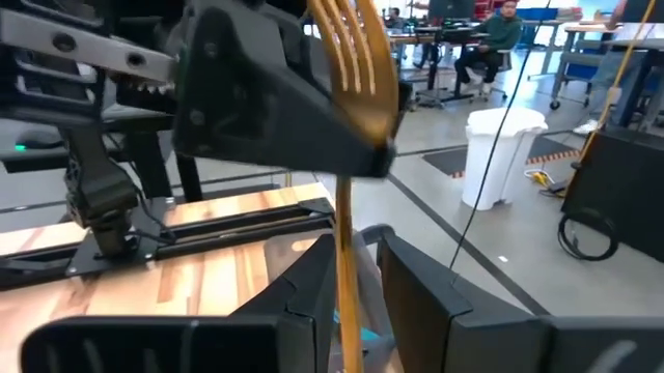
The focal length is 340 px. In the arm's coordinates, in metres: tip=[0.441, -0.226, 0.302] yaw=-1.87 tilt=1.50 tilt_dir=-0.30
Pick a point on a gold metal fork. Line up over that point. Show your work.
Gold metal fork: at (363, 68)
Going straight down, the gripper lands at: (362, 245)
Offset right in the image ≈ -0.001 m
Offset up in the image ≈ 0.012 m
Image right, in the arm's axes = (cos(yaw), sin(yaw)) = (cos(-1.87), sin(-1.87)) = (-0.295, -0.956)
Image up, in the arm's axes = (-sin(yaw), cos(yaw)) = (0.956, -0.295)
Move = offset right · image right + offset up · image up = -0.001 · (-0.295, -0.956) + 0.012 · (0.956, -0.295) = (0.012, -0.003) m
Goal = tip + move = (0.441, -0.226) + (0.012, -0.003) = (0.453, -0.229) m
Distance to move = √(0.012² + (-0.003)²) = 0.012 m
Lined up before moving (within 0.02 m)? 0.012 < 0.02, so yes
